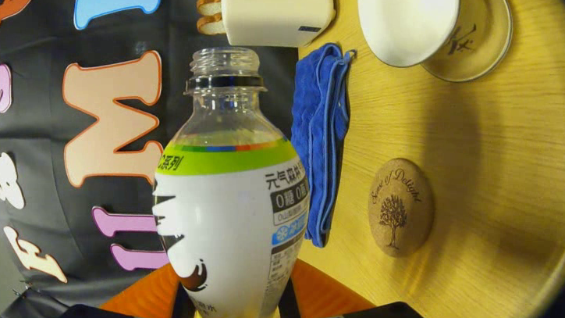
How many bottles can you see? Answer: Just one
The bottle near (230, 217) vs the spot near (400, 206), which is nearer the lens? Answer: the bottle
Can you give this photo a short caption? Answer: Uncapped drink bottle above a wooden table
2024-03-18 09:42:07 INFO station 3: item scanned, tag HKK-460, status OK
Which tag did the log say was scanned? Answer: HKK-460
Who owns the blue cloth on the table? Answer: I can't tell from the photo who owns the blue cloth.
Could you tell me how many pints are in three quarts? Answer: Six pints
